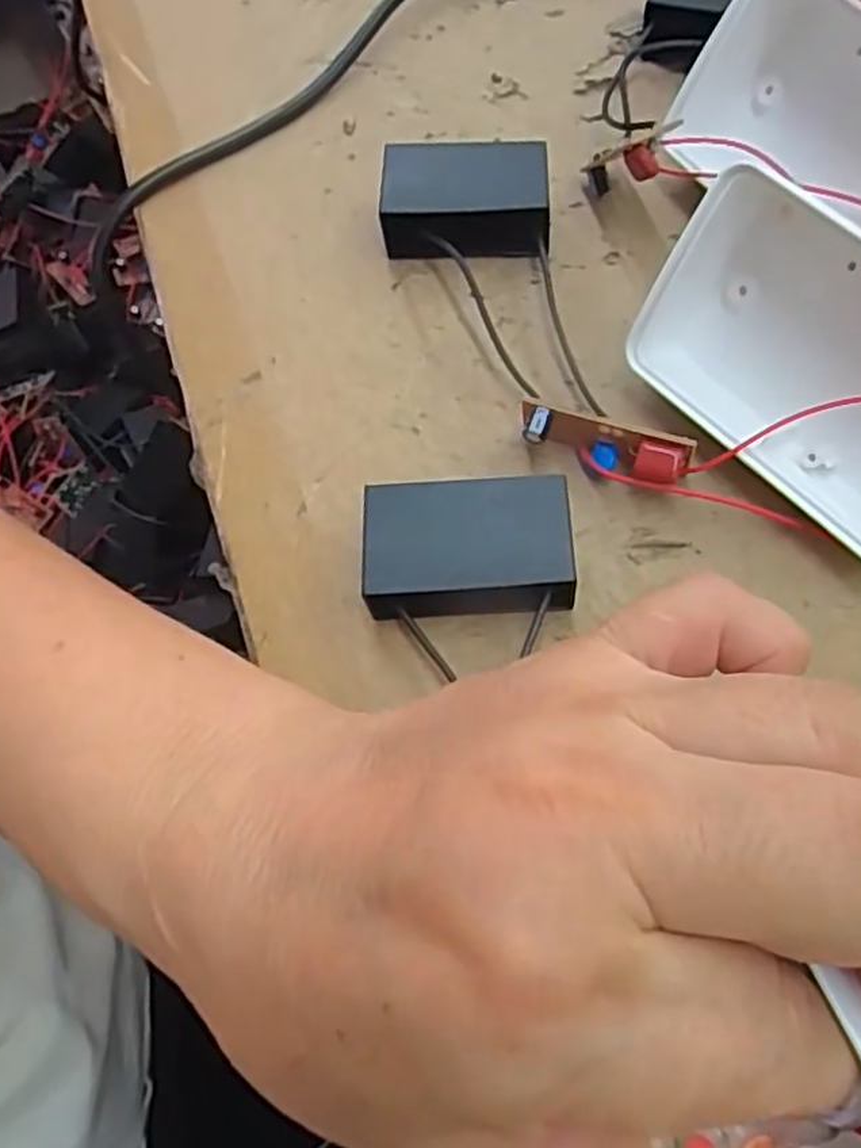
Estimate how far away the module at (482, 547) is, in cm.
19.4
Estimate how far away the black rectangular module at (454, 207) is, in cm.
24.2
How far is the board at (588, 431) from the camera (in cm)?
20.7
